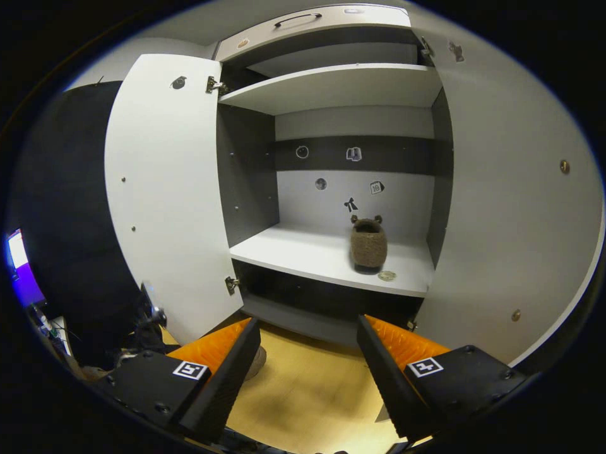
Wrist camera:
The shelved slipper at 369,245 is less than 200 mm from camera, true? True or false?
false
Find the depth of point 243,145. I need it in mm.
504 mm
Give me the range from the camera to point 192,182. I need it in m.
0.377 m
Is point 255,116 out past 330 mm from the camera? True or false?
true
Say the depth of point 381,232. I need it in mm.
392 mm
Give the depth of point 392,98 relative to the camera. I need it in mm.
390 mm
